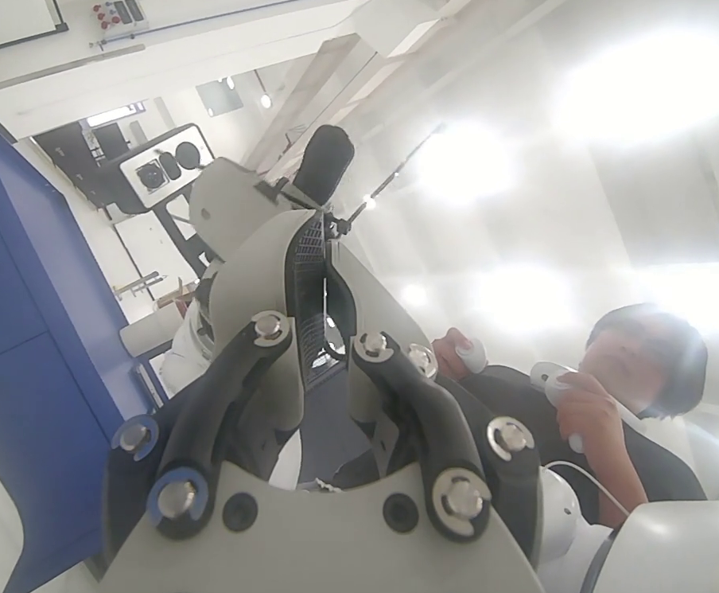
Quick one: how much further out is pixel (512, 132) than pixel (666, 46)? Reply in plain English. The depth of pixel (512, 132) exceeds that of pixel (666, 46) by 1.60m.
